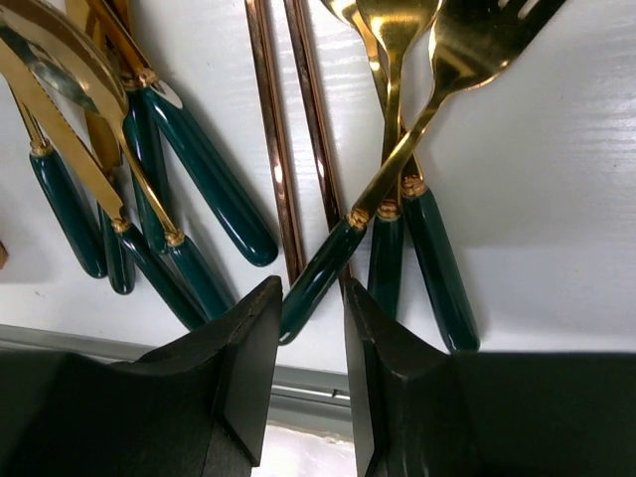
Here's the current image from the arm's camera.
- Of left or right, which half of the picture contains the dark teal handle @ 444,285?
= right
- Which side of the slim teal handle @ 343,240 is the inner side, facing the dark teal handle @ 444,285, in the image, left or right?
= right
